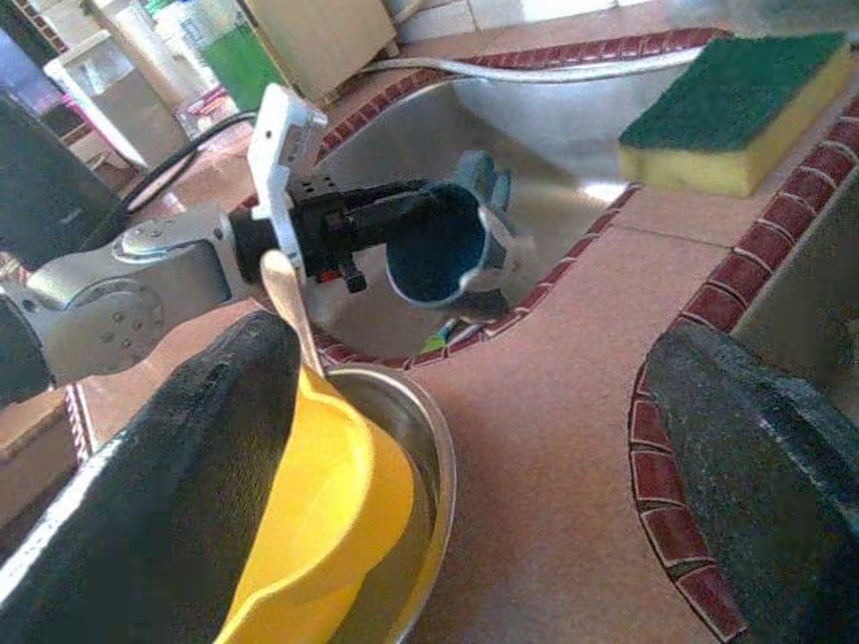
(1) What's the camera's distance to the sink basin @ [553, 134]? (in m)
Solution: 0.529 meters
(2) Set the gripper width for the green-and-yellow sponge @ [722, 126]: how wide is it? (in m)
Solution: 0.098 meters
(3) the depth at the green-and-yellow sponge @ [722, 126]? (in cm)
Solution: 24.6 centimeters
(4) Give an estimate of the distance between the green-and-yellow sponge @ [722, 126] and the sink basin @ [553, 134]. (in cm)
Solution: 29.6 centimeters
